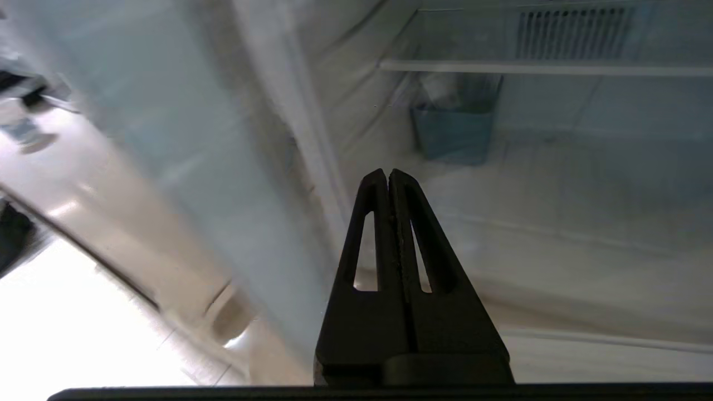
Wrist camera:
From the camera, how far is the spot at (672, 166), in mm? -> 366
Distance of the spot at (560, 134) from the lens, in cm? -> 42.9
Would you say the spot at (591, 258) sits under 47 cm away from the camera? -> yep
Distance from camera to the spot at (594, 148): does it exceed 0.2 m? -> yep
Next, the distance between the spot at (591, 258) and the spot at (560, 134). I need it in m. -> 0.173
